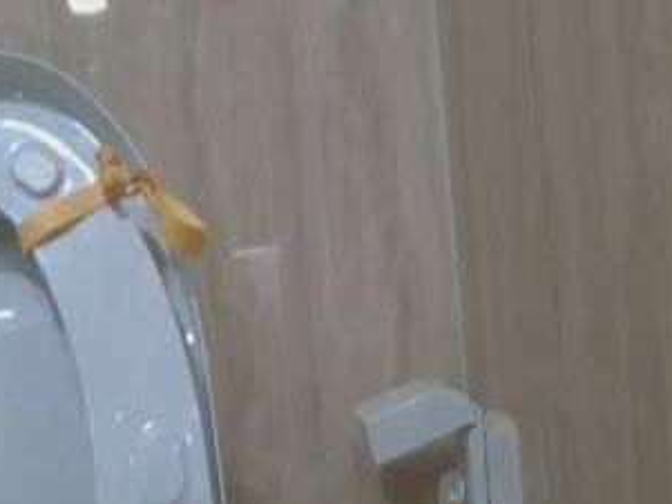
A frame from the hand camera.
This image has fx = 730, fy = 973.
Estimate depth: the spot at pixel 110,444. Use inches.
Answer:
19.4
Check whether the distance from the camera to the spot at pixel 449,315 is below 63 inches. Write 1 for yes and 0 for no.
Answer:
1
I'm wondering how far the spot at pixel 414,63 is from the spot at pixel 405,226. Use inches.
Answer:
6.0
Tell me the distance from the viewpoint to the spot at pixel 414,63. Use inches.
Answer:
35.6
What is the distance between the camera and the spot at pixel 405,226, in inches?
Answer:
34.5
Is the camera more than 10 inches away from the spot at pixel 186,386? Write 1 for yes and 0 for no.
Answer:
1
